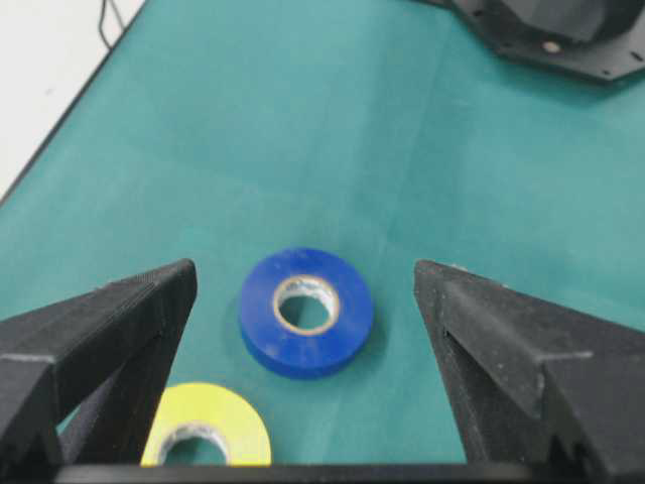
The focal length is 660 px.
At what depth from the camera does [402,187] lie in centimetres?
42.5

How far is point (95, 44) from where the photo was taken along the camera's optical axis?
1.531 ft

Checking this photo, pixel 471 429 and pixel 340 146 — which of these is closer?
pixel 471 429

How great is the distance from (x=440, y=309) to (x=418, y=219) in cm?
28.1

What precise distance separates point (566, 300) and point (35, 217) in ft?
1.04

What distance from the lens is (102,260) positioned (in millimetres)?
370

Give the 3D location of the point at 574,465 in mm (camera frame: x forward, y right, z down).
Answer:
(79, 31, 26)

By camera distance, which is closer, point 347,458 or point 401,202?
point 347,458

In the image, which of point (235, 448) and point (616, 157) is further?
point (616, 157)

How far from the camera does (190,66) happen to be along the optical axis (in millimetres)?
464

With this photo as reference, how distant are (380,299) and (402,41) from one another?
23.3 centimetres

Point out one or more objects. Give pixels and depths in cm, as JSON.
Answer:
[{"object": "blue roll", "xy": [305, 312], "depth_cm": 36.5}]

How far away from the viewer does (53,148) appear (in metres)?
0.41

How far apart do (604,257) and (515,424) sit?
0.33 metres

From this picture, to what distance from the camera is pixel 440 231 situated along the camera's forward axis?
1.342 ft

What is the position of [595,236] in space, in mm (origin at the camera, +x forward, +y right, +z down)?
(422, 178, -10)

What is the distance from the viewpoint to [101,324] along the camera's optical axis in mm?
104

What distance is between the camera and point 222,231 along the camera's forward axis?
1.279ft
